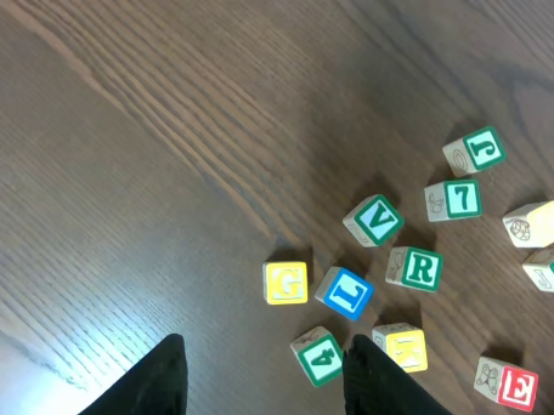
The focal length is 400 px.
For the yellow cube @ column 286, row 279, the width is 1.2 in.
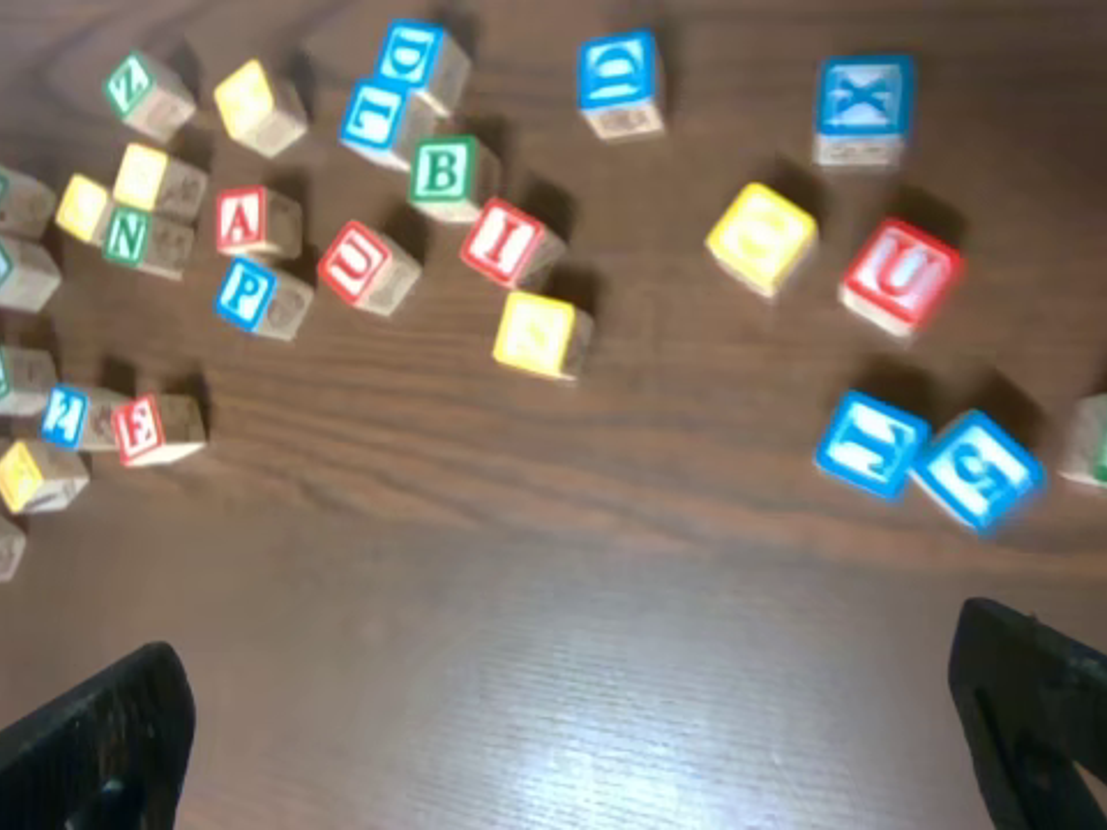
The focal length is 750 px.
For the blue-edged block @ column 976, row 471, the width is 1.3 in.
